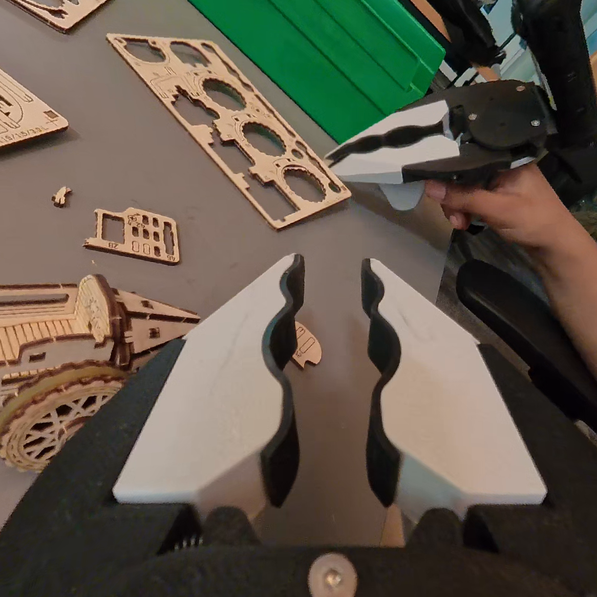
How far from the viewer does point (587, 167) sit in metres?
1.62

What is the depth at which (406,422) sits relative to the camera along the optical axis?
73 mm

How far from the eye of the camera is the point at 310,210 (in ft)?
0.92

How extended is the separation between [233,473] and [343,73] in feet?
1.20

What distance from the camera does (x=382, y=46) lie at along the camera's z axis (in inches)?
12.93

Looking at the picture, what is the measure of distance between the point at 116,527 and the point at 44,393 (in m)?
0.06

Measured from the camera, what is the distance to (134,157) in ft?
0.74

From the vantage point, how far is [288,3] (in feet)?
1.13

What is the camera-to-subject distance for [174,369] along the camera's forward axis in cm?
9.0

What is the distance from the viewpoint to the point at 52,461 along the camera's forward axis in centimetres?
7.3

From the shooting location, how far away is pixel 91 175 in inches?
7.99

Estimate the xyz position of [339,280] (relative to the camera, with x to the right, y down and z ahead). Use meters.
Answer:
(0.029, -0.011, 0.265)

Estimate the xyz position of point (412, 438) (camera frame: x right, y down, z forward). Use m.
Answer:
(0.021, 0.025, 0.070)

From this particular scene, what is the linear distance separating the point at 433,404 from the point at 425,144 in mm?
257

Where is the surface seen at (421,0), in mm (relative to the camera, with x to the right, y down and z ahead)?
(398, -937, 1265)
